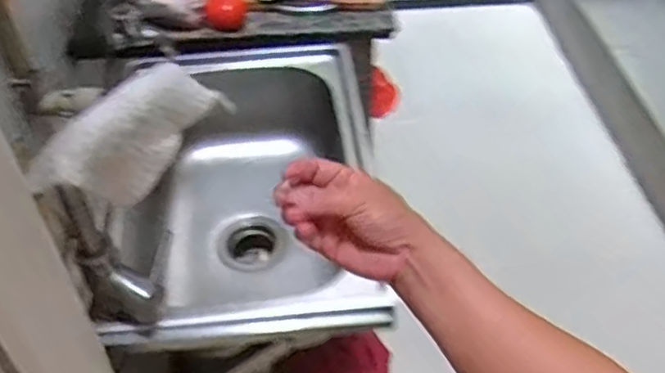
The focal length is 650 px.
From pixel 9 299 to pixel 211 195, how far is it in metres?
0.624

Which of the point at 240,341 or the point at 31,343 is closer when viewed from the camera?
the point at 31,343

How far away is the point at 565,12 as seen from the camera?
7.530 ft

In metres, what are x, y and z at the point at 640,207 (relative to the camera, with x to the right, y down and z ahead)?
(0.906, 0.061, 1.918)

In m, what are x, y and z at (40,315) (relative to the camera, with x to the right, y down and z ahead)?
(-0.253, 0.112, 0.566)

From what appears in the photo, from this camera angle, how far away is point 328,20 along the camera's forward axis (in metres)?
1.152

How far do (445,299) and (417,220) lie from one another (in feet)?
0.217

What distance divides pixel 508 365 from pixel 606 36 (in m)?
1.906

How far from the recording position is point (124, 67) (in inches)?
42.06

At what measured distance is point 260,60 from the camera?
43.49 inches

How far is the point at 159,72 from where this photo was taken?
2.188 ft

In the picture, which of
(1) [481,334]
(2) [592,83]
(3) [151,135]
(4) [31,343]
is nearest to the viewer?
(1) [481,334]

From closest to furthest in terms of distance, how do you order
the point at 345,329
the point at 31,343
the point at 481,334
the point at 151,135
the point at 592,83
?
the point at 481,334 → the point at 31,343 → the point at 151,135 → the point at 345,329 → the point at 592,83

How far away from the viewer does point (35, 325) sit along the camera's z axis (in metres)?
0.568

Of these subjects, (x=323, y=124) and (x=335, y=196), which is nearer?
(x=335, y=196)

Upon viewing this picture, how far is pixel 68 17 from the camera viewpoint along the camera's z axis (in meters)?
0.879

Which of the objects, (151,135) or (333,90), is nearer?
(151,135)

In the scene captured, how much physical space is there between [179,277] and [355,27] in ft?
1.707

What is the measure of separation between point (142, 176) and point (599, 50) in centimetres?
184.5

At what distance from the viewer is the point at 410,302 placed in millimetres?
503

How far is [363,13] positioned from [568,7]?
1406 mm

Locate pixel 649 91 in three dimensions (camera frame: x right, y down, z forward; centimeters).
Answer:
(89.3, -26.9, 184.3)

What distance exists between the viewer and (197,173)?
1144 mm
